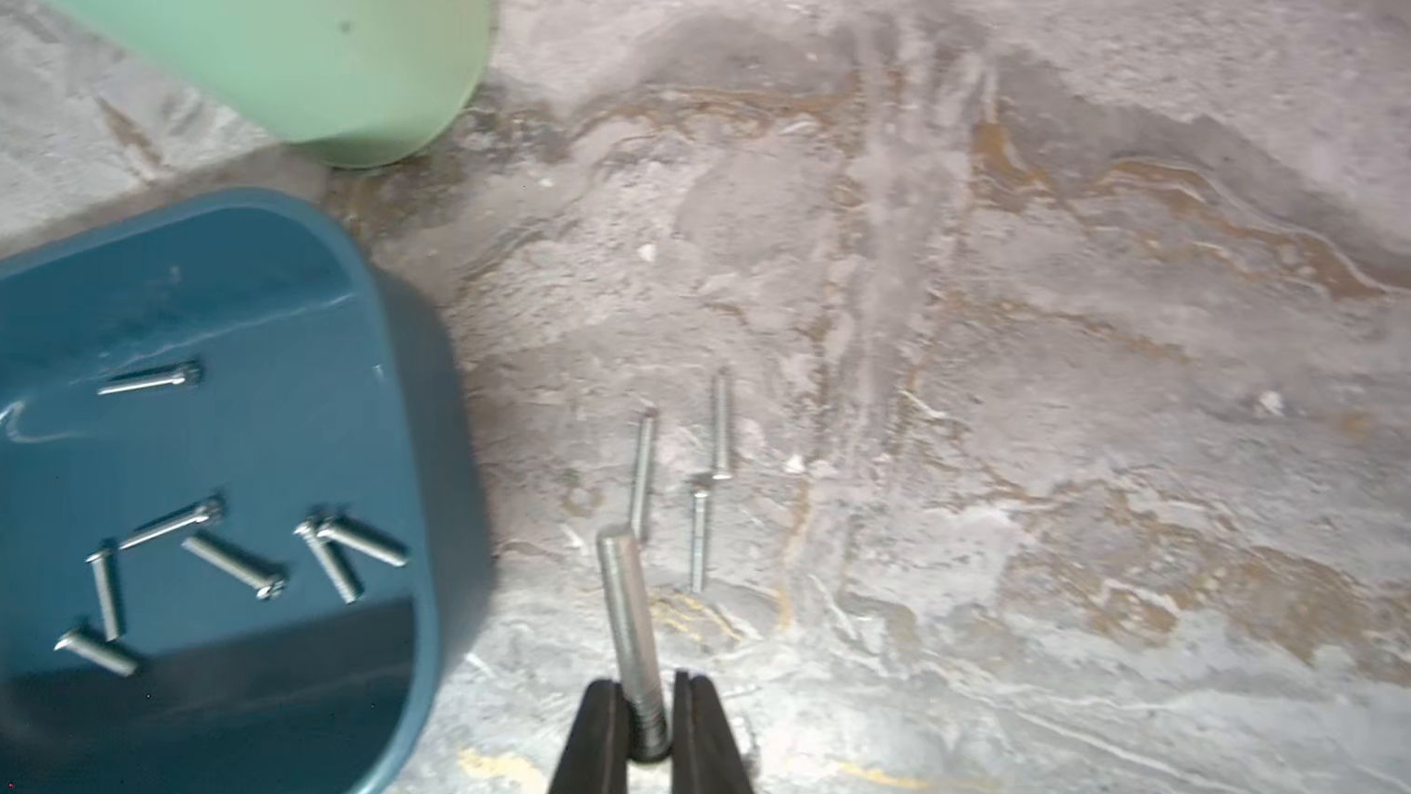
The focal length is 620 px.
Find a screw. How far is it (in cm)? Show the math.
Position in the image: (76, 642)
Edge pixels: (61, 636), (138, 667)
Size in pixels = √((138 − 61)² + (667 − 636)²) = 83 px
Physical size ≈ 3.4 cm
Distance = focal length × physical size / size in pixels = 620 × 3.4 / 83 = 25.4 cm
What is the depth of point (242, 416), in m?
0.245
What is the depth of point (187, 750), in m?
0.224
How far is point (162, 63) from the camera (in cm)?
18.4
